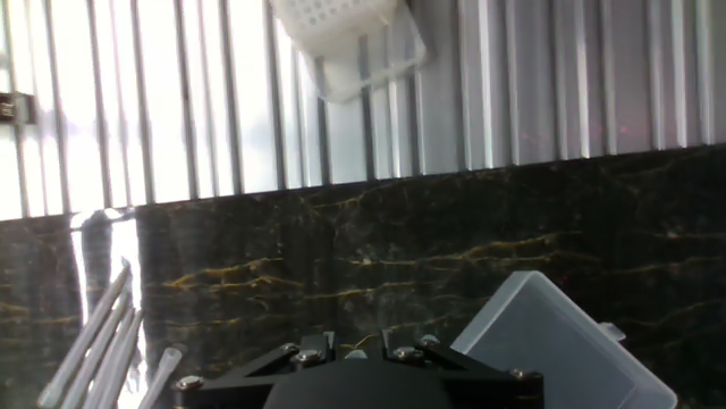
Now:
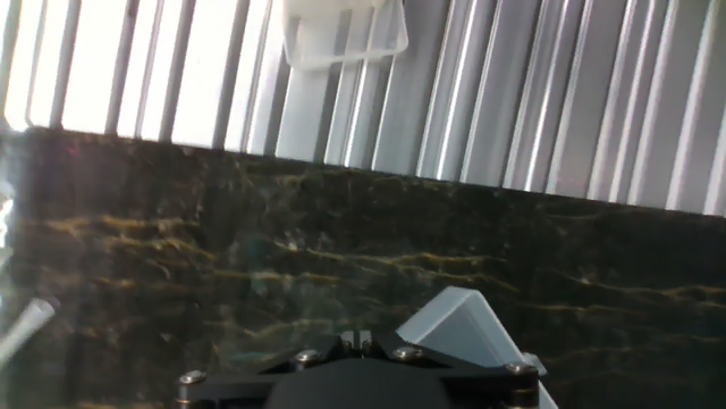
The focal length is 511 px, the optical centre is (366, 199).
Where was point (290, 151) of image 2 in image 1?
[345, 176]
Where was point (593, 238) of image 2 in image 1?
[672, 188]
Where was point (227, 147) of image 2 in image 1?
[290, 186]
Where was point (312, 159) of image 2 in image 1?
[366, 178]
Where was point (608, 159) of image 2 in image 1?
[669, 104]
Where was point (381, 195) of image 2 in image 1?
[437, 196]
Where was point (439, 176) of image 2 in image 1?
[491, 165]
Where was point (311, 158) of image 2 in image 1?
[364, 178]
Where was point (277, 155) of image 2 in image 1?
[333, 182]
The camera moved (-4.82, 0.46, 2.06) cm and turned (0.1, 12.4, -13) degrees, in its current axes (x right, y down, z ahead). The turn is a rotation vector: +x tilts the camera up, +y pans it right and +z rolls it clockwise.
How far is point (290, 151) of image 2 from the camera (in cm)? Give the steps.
In image 1: (345, 176)
Lens distortion: small
Corrected for the turn = (345, 176) rotated by (-0.1, -12.4, 13) degrees = (238, 159)
Shift in x = 238 − 290 = -52 px
Pixels from centre = 238 − 366 = -128 px
Depth = (focal length × move right − pixels from centre × move ahead) / shift = (511 × (-4.82) − (-128) × 2.06) / (-52) = (-2463.02 − (-263.68)) / (-52) = -2199.34 / (-52) = 42.3 cm
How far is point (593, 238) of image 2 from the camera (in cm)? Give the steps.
In image 1: (672, 188)
Lens distortion: small
Corrected for the turn = (672, 188) rotated by (-0.1, -12.4, 13) degrees = (533, 241)
Shift in x = 533 − 593 = -60 px
Pixels from centre = 533 − 366 = 167 px
Depth = (focal length × move right − pixels from centre × move ahead) / shift = (511 × (-4.82) − 167 × 2.06) / (-60) = (-2463.02 − 344.02) / (-60) = -2807.04 / (-60) = 46.8 cm
